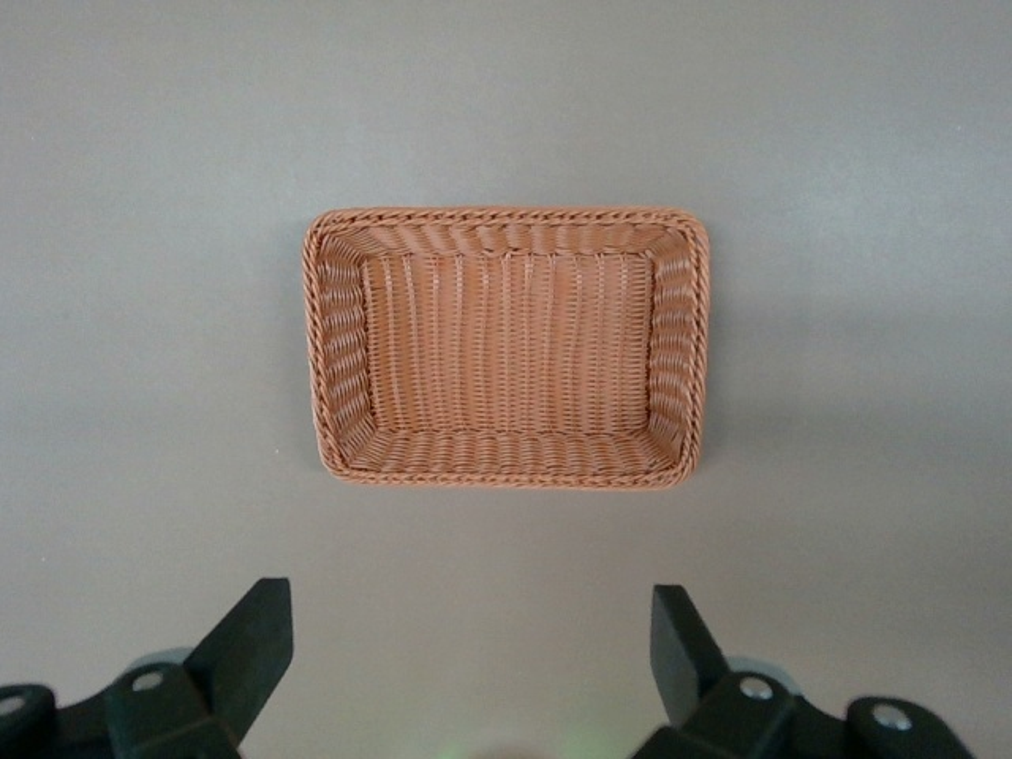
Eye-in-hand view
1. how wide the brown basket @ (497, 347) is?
24.4 centimetres
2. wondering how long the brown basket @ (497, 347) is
34.3 centimetres
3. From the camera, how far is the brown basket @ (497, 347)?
59.3 centimetres
